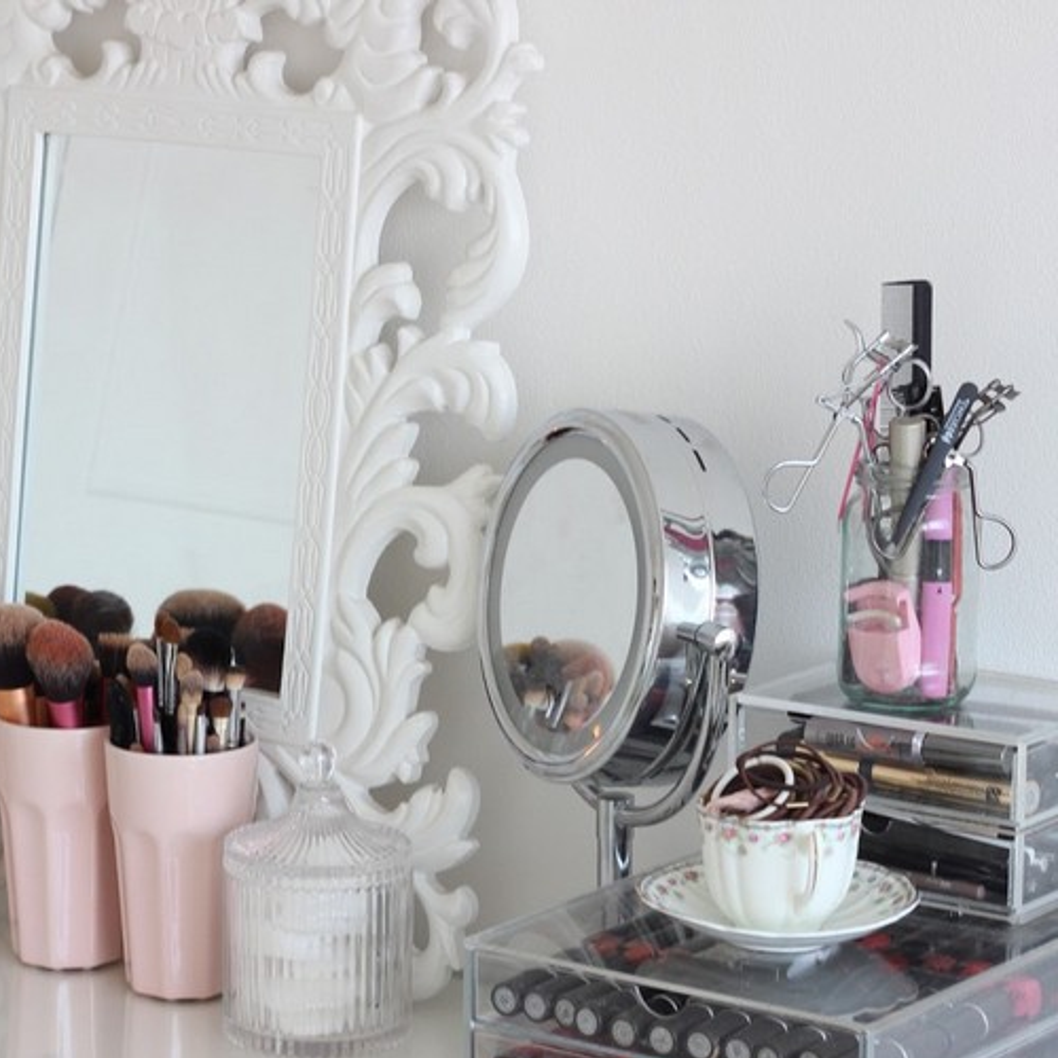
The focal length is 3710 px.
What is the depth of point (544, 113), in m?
2.149
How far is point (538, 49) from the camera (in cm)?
214.5
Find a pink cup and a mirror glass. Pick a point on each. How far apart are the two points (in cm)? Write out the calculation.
Pink cup: pixel (176, 862), depth ≈ 217.0 cm
Mirror glass: pixel (168, 369), depth ≈ 227.4 cm
Offset across the image ≈ 29.6 cm
Depth offset = 227.4 - 217.0 = 10.4 cm
Distance = √(offset across the image² + depth offset²) = √(29.6² + 10.4²) = 31.4 cm
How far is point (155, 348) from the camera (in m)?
2.280
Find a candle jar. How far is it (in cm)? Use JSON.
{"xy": [906, 593], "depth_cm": 197.8}
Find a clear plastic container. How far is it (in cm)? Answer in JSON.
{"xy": [318, 925], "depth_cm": 210.3}
